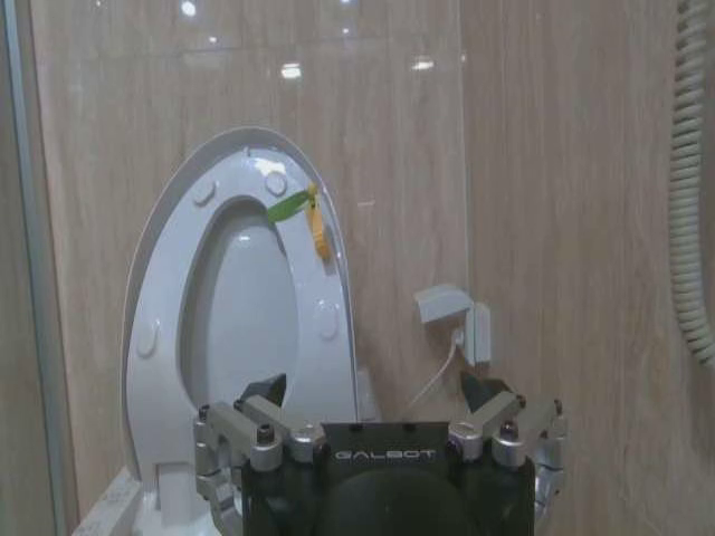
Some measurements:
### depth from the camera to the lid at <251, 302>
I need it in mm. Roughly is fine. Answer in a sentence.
The depth is 655mm.

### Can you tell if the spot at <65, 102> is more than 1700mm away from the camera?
No

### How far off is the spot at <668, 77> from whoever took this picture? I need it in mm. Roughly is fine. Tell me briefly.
335mm, roughly.

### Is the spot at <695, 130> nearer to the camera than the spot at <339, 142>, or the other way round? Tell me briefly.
The spot at <695, 130>.

